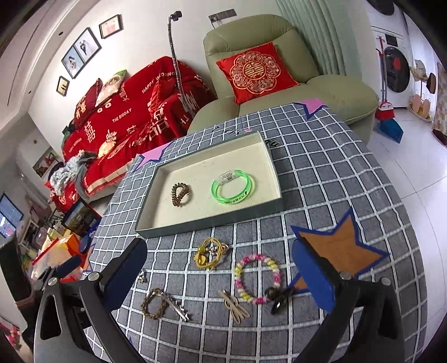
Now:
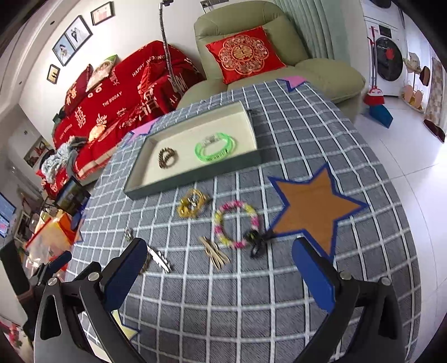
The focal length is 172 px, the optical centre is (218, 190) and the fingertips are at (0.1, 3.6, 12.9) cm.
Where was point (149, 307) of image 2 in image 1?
[166, 351]
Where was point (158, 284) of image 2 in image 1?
[175, 331]
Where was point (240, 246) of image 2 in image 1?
[261, 302]
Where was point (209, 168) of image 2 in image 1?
[228, 215]
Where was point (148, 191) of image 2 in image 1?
[161, 232]
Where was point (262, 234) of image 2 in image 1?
[283, 290]
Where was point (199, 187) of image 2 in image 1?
[217, 234]
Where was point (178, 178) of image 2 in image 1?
[195, 223]
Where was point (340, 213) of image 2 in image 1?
[361, 266]
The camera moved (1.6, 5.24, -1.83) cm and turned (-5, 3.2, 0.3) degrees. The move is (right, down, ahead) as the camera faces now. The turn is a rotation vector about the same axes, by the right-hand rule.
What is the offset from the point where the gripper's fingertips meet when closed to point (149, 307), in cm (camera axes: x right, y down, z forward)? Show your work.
Same point in image 1: (166, 351)
Lens distortion: too large to triangulate
Depth ≈ 19.9 cm
Right of the camera ≈ -10.4 cm
Down from the camera ≈ 17.6 cm
Offset = (right, down, depth) − fingertips = (-10.4, 17.6, 19.9) − (0.1, 3.6, 12.9) = (-10.5, 14.0, 7.0) cm
If I closed now, would that point be between the fingertips? no
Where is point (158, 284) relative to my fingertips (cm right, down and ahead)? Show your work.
Same point in image 1: (175, 331)
Lens distortion: too large to triangulate
Depth ≈ 21.9 cm
Right of the camera ≈ -9.1 cm
Down from the camera ≈ 14.1 cm
Offset = (right, down, depth) − fingertips = (-9.1, 14.1, 21.9) − (0.1, 3.6, 12.9) = (-9.2, 10.5, 9.0) cm
If I closed now, would that point be between the fingertips? no
